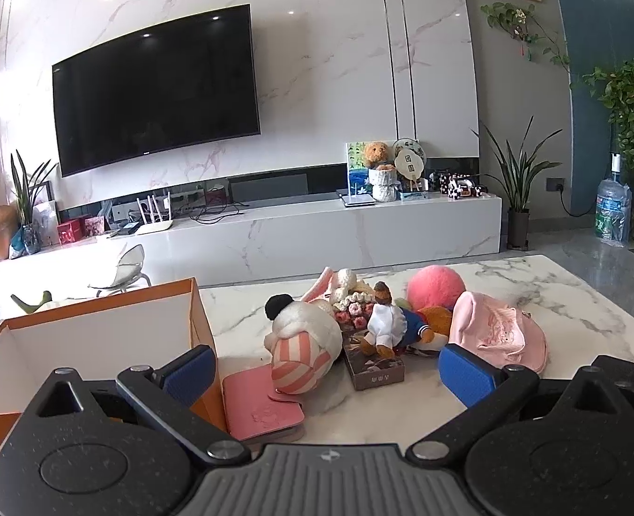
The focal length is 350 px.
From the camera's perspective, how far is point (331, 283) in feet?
1.493

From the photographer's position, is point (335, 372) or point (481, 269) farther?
point (481, 269)

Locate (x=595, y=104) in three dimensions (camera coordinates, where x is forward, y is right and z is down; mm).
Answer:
(1646, 1883, -1065)

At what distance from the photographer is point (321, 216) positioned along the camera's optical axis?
1.598 metres

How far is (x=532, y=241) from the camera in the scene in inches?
71.46

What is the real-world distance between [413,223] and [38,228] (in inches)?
87.57

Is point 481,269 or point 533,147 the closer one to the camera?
point 481,269

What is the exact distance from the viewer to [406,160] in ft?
5.540

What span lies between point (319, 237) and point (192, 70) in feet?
3.433

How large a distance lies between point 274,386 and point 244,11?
1.709 m

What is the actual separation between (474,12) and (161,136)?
6.134 feet

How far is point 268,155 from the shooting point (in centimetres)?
173.9

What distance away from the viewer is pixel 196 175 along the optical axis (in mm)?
1754

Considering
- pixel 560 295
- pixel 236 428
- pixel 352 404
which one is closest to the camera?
pixel 236 428

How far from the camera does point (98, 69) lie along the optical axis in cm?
139.6

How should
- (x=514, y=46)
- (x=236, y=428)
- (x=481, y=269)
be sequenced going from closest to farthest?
(x=236, y=428) < (x=481, y=269) < (x=514, y=46)

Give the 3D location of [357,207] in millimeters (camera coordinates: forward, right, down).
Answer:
(1604, 188, -233)

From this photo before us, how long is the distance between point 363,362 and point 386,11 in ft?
6.028

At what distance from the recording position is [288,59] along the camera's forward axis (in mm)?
1571

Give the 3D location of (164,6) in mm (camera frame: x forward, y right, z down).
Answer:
(1401, -839, -1362)

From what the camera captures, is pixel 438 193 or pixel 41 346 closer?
pixel 41 346

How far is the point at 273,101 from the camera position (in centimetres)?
164.5

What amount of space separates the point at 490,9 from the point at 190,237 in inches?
83.23
